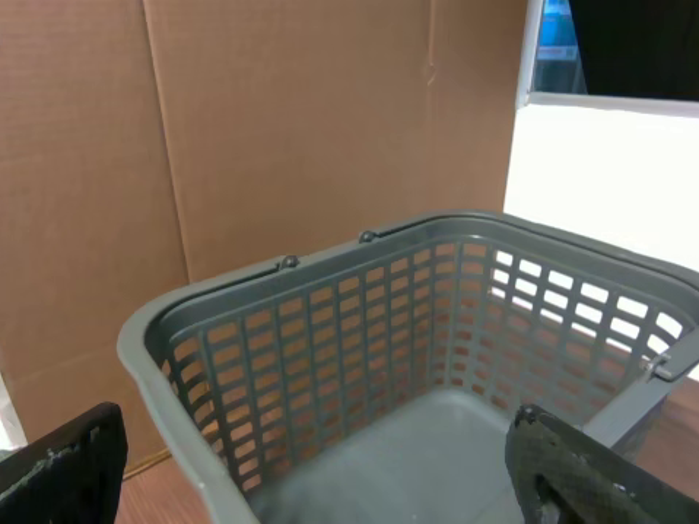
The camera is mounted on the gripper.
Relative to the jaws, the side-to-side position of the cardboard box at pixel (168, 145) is 14.2 centimeters left.
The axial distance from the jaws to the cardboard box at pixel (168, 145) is 39.6 centimeters.
